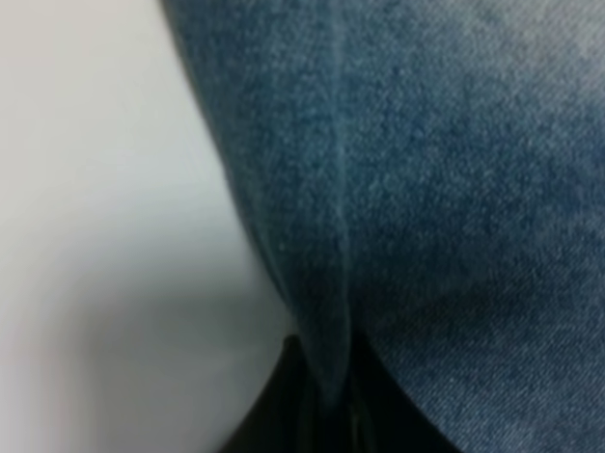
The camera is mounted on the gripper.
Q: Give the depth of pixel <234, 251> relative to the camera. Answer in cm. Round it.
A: 10 cm
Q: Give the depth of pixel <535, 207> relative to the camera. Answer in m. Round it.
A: 0.10 m
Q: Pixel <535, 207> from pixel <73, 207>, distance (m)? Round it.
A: 0.07 m
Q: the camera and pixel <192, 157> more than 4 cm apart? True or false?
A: True
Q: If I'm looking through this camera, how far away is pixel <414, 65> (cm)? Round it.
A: 9 cm
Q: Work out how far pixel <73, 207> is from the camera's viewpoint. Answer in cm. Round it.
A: 9 cm
